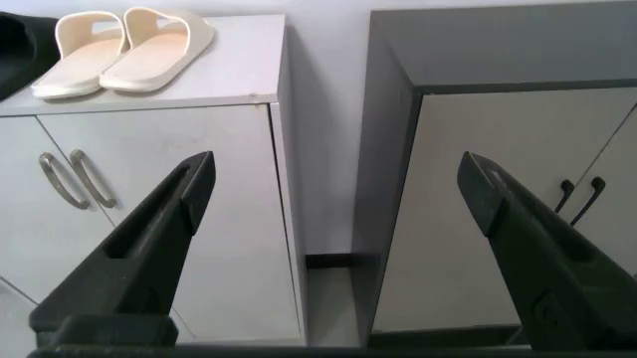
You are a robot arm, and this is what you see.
Looking through the camera, point <24, 87> is about 40.1 cm away.
Measured in 3D, the distance from point <55, 280> to point <20, 83> is 37.4 cm.
Point <55, 280> sits 58.6 cm from the camera.
The camera is separated from point <20, 83> by 39.7 cm.
